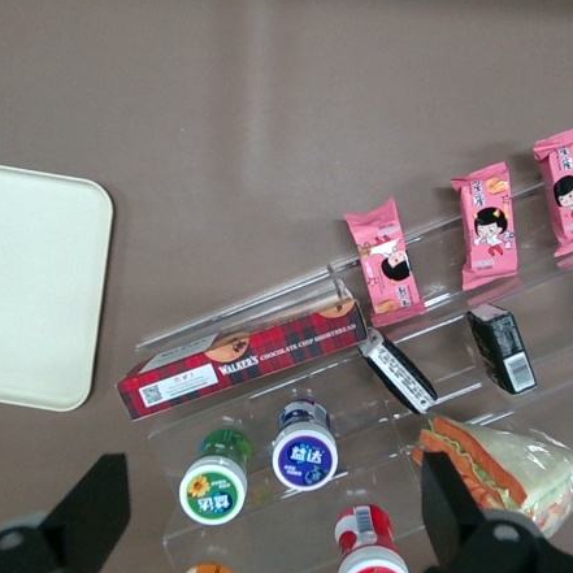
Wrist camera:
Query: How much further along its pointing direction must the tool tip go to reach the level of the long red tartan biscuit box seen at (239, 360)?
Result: 30.5 cm
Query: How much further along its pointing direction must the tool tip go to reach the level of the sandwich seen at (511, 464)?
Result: 19.7 cm
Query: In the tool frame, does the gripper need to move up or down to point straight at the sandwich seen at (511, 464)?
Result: Down
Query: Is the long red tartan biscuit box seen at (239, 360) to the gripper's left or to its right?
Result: Left
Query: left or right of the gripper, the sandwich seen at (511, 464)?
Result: Right
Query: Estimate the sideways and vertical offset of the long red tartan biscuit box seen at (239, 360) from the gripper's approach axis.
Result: 5.8 cm to the left, 5.6 cm down
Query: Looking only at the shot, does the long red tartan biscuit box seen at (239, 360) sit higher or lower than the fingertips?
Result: Higher
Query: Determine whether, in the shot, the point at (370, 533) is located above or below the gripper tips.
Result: Below
